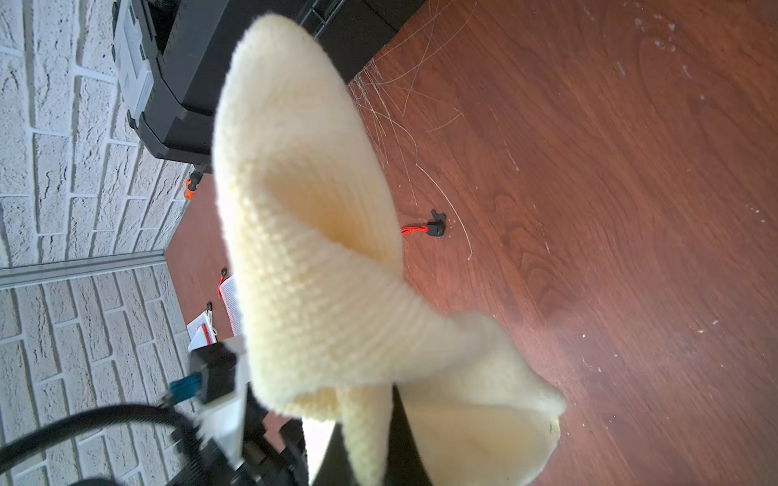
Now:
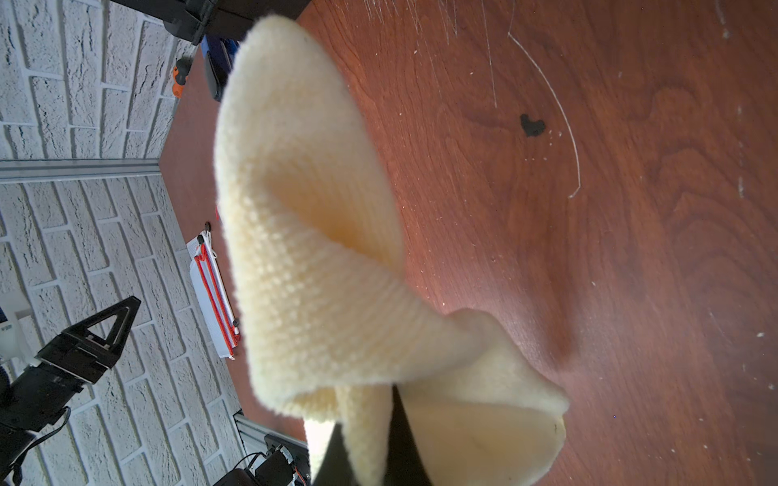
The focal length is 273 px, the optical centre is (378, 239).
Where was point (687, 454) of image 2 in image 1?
[573, 431]
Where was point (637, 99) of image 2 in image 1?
[486, 200]
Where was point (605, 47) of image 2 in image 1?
[465, 173]
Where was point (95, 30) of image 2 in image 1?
[130, 161]
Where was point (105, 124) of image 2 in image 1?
[123, 226]
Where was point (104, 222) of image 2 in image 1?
[111, 313]
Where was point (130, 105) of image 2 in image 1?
[147, 209]
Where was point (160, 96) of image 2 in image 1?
[173, 199]
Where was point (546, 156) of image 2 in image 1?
[449, 234]
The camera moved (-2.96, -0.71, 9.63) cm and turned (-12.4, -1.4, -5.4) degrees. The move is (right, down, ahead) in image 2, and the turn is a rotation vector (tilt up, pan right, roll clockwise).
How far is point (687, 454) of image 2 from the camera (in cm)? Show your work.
Match in image 1: (573, 431)
Lens distortion: small, but non-square pixels can throw off triangulation
Depth by eye: about 17.4 cm
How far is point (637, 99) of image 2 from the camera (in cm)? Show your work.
Match in image 1: (486, 200)
Lens distortion: small, but non-square pixels can throw off triangulation
Depth by eye: about 15.5 cm
